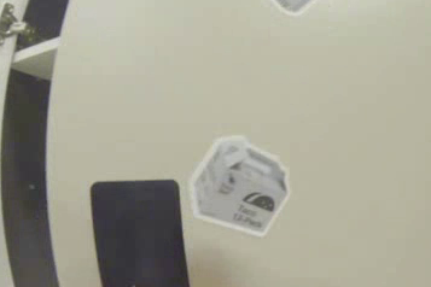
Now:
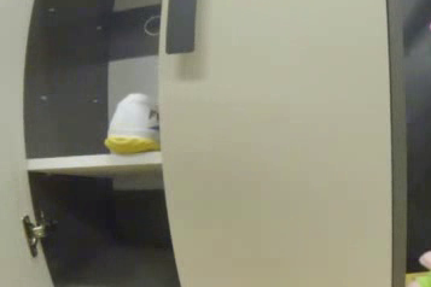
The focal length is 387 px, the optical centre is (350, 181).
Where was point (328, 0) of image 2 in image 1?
[388, 267]
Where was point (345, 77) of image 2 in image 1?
out of view
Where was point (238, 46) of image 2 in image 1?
out of view
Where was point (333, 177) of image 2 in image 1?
out of view
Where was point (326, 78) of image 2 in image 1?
out of view
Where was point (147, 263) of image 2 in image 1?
out of view
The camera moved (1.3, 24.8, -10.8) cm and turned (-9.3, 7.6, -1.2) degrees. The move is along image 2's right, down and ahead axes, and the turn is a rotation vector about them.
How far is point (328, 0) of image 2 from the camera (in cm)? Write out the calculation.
In image 1: (388, 267)
Lens distortion: too large to triangulate
Depth by eye ≈ 37.9 cm
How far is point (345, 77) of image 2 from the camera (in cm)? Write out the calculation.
In image 1: out of view, so can't triangulate
Depth by eye ≈ 40.1 cm
